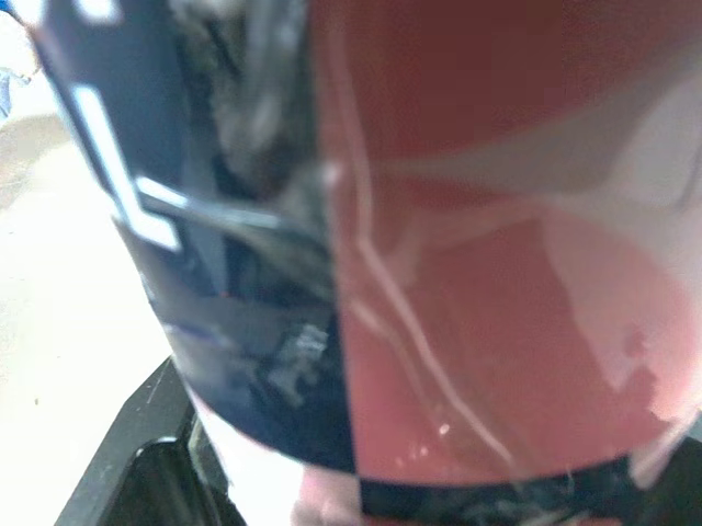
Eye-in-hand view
Camera distance of the point at (490, 304)?
A. 0.7 inches
B. 1.5 inches
B
Can you measure the point at (490, 304) to the point at (147, 410)?
A. 2.0 inches
B. 1.0 inches
A
Which of the point at (147, 410) or the point at (418, 323) is the shorter distance from the camera?
A. the point at (418, 323)
B. the point at (147, 410)
A
Where along the depth axis is the point at (154, 114), counting from the camera?
A. 0.8 inches
B. 1.4 inches
C. 0.5 inches
D. 2.4 inches
B
Estimate, in the real 3D scene, the distance from the point at (396, 269) to the point at (154, 114).
A. 0.9 inches
B. 2.0 inches
C. 0.4 inches
D. 4.1 inches
A
